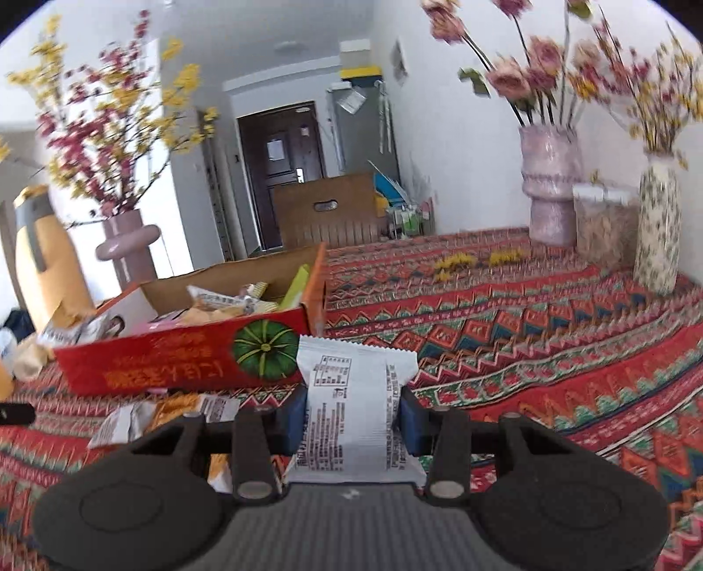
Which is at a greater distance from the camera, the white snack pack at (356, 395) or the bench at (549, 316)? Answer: The bench is further.
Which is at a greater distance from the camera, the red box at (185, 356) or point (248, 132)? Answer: Point (248, 132) is further.
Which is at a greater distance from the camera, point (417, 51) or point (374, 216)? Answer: Point (417, 51) is further.
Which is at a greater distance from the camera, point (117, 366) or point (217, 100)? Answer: Point (217, 100) is further.
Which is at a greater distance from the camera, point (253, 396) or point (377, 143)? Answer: Point (377, 143) is further.
